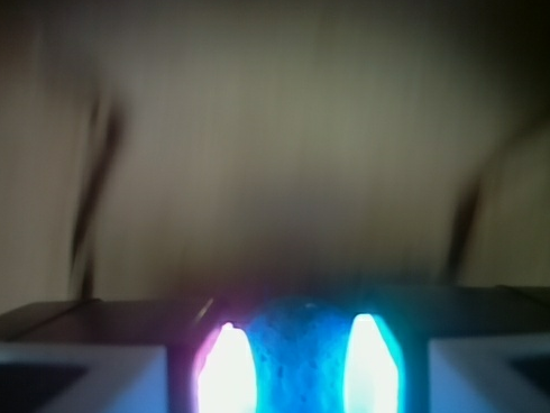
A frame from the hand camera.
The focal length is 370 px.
Operator: Looking at this photo, what's the depth of the point at (x=519, y=195)?
Robot: ~9.8 cm.
Operator: What distance is the point at (x=5, y=14) from the camera at?
Robot: ~9.2 cm.
Operator: Quick one: depth of the point at (x=111, y=278)?
Robot: ~10.6 cm.
Operator: What's the z-distance of the point at (x=196, y=26) from the camera?
Robot: ~9.5 cm.
